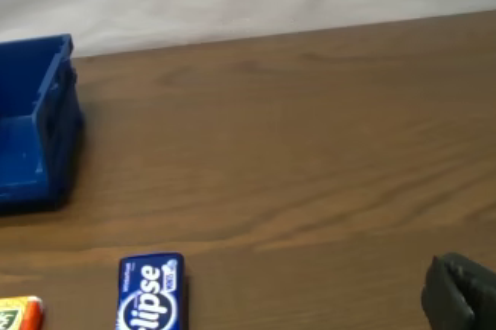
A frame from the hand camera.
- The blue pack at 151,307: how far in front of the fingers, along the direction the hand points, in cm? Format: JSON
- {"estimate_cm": 10.8}
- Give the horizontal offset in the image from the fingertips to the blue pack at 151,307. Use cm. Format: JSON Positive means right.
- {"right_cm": -2.7}
